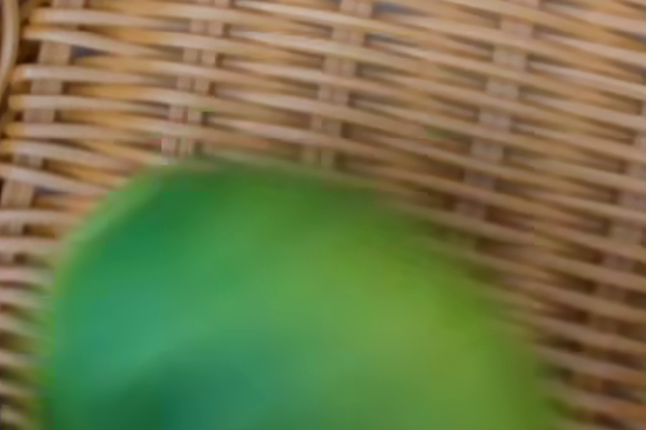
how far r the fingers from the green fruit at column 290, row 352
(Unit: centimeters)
Approximately 1.8 centimeters.
